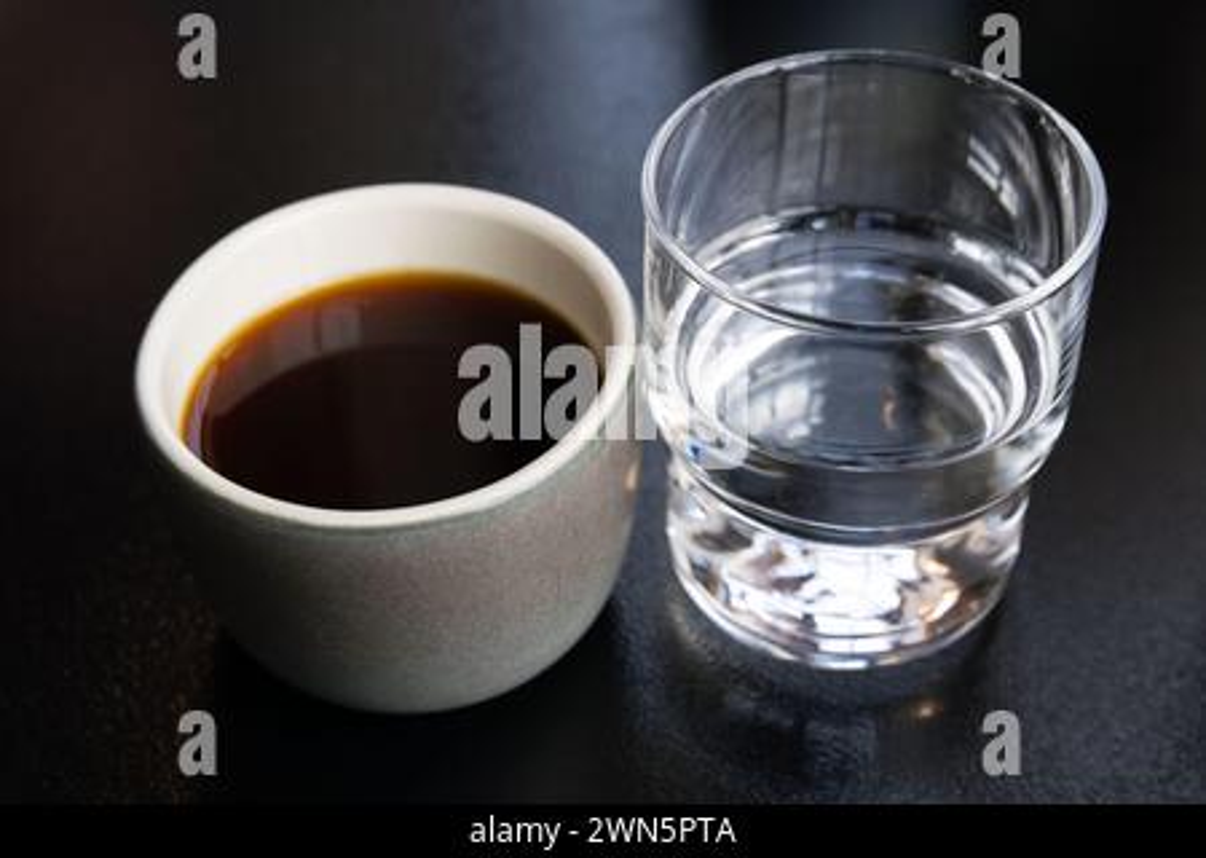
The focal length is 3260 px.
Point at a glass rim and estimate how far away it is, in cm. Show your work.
Location: (850, 323)
Edge pixels: (641, 178), (1102, 215)
Size in pixels = √((1102 − 641)² + (215 − 178)²) = 462 px
Real size ≈ 7.7 cm
Depth = focal length × real size / size in pixels = 3260 × 7.7 / 462 = 54.3 cm
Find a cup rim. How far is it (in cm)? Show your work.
Location: (419, 510)
Edge pixels: (135, 398), (633, 317)
Size in pixels = √((633 − 135)² + (398 − 317)²) = 505 px
Real size ≈ 8.5 cm
Depth = focal length × real size / size in pixels = 3260 × 8.5 / 505 = 54.9 cm
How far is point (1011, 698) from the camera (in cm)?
56.6
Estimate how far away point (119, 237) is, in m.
0.668
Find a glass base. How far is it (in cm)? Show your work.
Location: (840, 580)
Edge pixels: (676, 569), (1003, 591)
Size in pixels = √((1003 − 676)² + (591 − 569)²) = 328 px
Real size ≈ 5.8 cm
Depth = focal length × real size / size in pixels = 3260 × 5.8 / 328 = 57.6 cm
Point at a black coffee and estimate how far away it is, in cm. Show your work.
Location: (365, 390)
Edge pixels: (188, 438), (580, 336)
Size in pixels = √((580 − 188)² + (438 − 336)²) = 405 px
Real size ≈ 7.1 cm
Depth = focal length × real size / size in pixels = 3260 × 7.1 / 405 = 57.2 cm
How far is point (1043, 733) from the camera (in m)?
0.560
